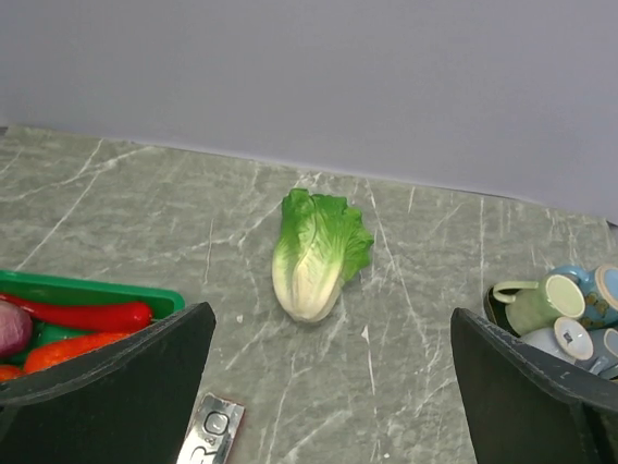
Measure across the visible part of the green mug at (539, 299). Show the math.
True span ≈ 11.4 cm
Edges: (505, 310), (578, 288)
Span in the image = √((578 − 505)² + (310 − 288)²) = 76 px
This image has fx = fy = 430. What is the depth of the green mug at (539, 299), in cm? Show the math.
Distance from the camera = focal length × true span / span in the image = 430 × 11.4 / 76 = 64.5 cm
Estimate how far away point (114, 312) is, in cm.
46.9
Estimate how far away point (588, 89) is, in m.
0.61
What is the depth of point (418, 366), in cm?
61.4
